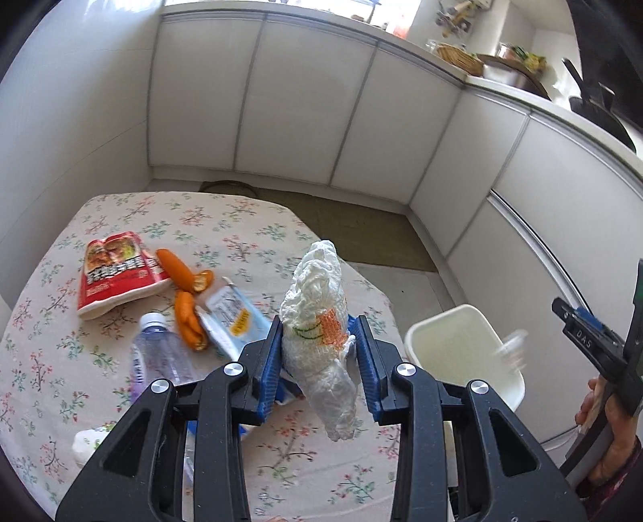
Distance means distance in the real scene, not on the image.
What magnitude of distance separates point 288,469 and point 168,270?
264mm

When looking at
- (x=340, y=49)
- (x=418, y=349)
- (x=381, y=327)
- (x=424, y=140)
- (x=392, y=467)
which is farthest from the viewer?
(x=424, y=140)

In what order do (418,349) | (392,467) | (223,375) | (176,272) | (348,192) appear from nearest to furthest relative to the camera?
1. (223,375)
2. (392,467)
3. (176,272)
4. (418,349)
5. (348,192)

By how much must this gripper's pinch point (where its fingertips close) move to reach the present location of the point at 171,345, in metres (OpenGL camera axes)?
(-0.143, -0.045, -0.065)

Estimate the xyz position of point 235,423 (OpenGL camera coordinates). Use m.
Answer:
(-0.026, -0.049, -0.060)

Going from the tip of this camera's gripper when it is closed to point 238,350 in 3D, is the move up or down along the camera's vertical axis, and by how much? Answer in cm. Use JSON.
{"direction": "down", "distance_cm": 4.0}

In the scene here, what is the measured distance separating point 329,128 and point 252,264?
2.322 feet

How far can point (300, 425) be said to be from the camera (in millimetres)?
208

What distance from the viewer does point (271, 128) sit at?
800 millimetres

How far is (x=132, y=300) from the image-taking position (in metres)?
0.229

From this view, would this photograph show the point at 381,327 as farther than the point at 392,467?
Yes

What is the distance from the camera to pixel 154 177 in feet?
2.846

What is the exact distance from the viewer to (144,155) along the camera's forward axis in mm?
744

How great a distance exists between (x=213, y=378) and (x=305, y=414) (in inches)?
7.52

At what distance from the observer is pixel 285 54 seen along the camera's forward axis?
1.986ft

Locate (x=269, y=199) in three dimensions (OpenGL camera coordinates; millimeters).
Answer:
(-211, 254, -961)

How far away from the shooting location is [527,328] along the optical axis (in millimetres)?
461

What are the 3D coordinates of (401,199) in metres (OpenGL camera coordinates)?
(0.374, 0.291, -1.084)

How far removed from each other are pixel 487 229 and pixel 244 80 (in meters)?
0.944

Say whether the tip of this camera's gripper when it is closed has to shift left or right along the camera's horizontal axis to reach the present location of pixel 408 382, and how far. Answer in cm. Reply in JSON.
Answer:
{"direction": "right", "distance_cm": 2.8}

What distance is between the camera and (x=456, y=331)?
16.95 inches

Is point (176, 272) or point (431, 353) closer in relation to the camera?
point (176, 272)

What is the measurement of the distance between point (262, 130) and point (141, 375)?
0.872 meters

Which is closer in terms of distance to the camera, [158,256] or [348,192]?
[158,256]

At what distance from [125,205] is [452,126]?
1.102m

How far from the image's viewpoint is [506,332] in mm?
526

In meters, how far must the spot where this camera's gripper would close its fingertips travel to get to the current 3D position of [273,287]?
0.207
